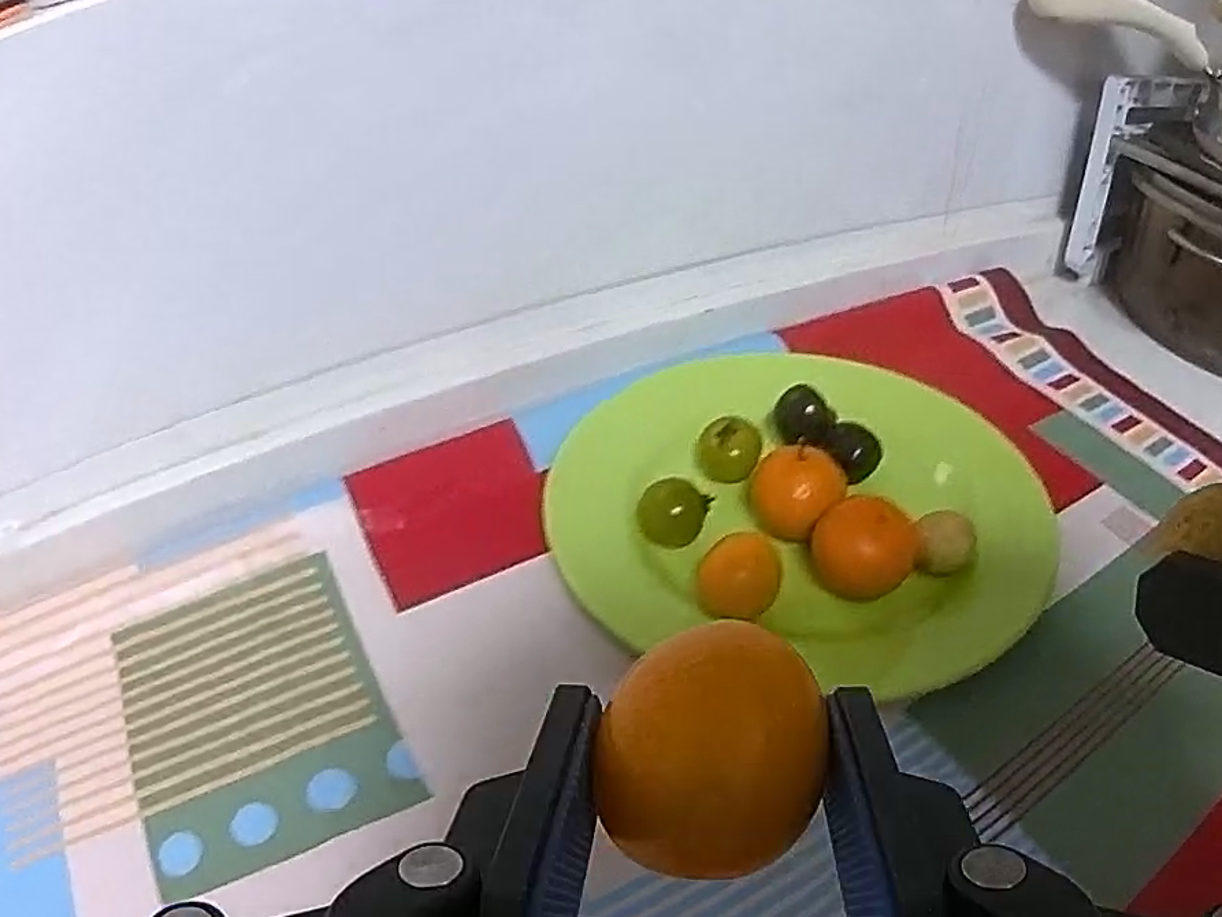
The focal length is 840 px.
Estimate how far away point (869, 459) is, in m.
0.37
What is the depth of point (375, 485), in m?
0.35
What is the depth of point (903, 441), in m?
0.39
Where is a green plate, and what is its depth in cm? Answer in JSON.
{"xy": [898, 645], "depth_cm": 29.9}
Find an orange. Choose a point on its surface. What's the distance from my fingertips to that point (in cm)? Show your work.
Where the fingertips would meet: at (710, 715), depth: about 13.1 cm
Orange: at (708, 763), depth: about 9.7 cm
Ahead = object depth - fingertip depth = 9.7 - 13.1 = -3.4 cm
Right of the fingertips: about 0.0 cm
Down from the fingertips: about -0.3 cm
Distance = sqrt(ahead^2 + right^2 + down^2) = sqrt((-3.4)^2 + 0.0^2 + (-0.3)^2) = 3.4 cm
